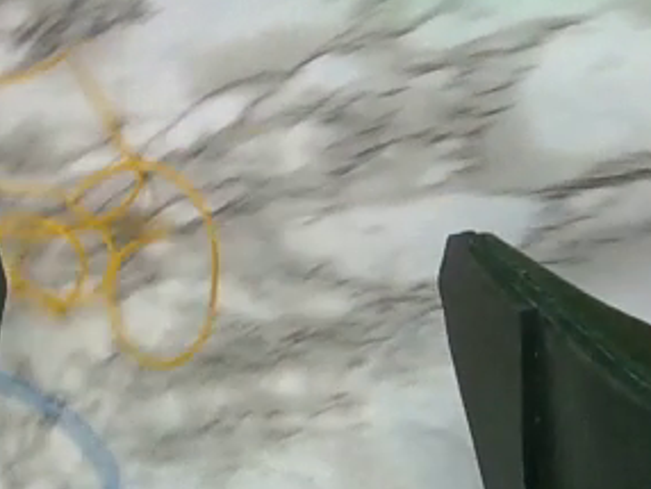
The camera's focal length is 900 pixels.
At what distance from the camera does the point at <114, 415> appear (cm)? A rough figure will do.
Approximately 28 cm.

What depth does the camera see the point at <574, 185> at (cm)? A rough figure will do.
24 cm or so.

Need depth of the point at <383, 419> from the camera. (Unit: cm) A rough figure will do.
The point at <383, 419> sits about 25 cm away.

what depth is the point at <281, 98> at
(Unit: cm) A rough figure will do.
I'd estimate 29 cm.

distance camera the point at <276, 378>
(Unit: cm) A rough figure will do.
It's roughly 26 cm from the lens.

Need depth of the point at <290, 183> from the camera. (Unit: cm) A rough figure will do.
Depth: 28 cm.

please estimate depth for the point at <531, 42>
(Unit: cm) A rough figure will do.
Estimated at 26 cm.

